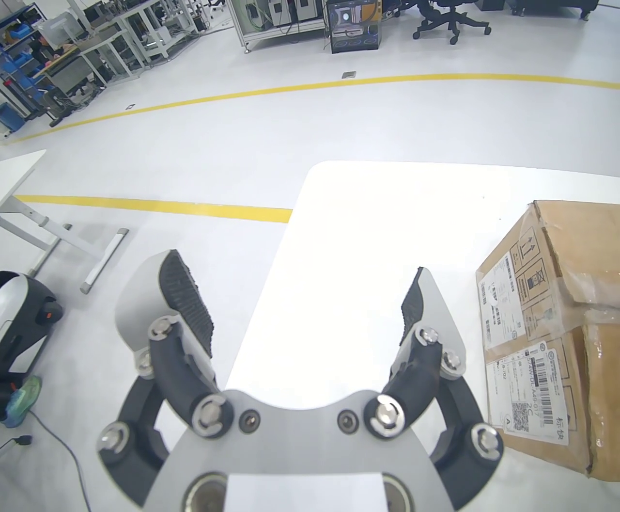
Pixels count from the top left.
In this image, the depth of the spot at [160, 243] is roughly 1.42m.
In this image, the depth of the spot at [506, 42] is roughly 1.75m.
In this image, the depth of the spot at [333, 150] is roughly 1.50m.
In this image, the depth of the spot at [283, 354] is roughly 0.37m.
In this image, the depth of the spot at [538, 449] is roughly 0.17m.
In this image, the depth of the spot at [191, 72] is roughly 2.80m.
